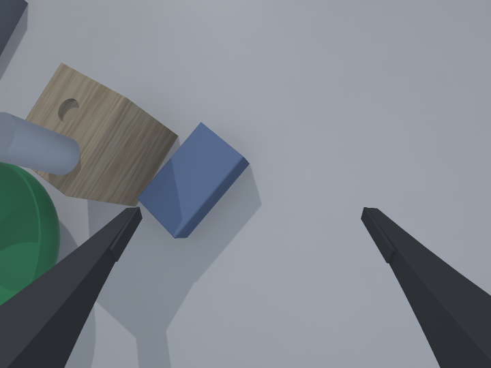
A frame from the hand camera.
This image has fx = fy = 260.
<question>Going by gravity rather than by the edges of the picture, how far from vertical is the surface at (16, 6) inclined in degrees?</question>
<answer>0°.</answer>
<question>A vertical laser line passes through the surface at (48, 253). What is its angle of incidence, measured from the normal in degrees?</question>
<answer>75°.</answer>
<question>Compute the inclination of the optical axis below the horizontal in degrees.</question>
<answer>73°.</answer>
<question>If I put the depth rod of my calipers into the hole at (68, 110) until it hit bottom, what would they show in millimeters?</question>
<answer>3 mm.</answer>
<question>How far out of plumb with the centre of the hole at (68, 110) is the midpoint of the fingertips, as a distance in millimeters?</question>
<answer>138 mm.</answer>
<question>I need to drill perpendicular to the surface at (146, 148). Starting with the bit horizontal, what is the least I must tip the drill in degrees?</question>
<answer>0°.</answer>
